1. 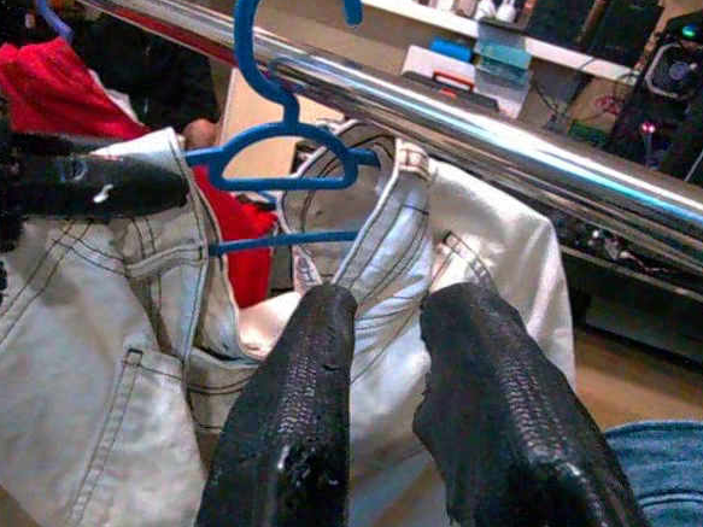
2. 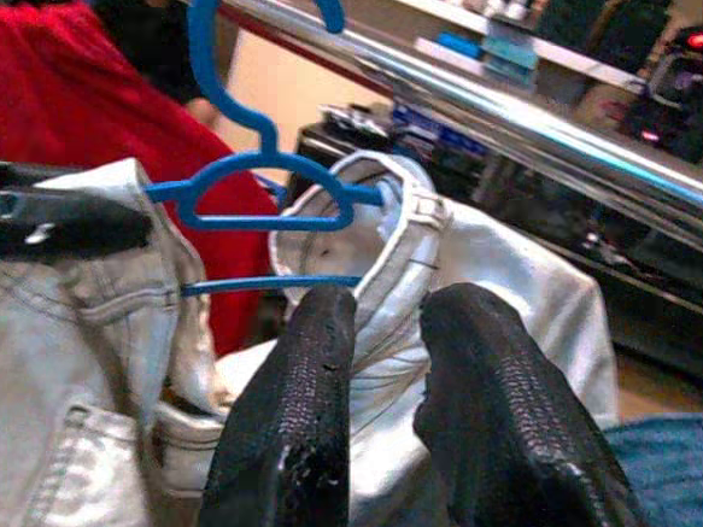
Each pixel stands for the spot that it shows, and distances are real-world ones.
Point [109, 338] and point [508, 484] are 22.9 cm apart.
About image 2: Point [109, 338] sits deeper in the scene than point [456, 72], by 8.8 cm.
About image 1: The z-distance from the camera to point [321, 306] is 8.8 cm.
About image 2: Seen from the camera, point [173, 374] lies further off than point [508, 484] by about 20.3 cm.
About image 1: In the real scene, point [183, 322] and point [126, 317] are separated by 2.7 cm, point to point.
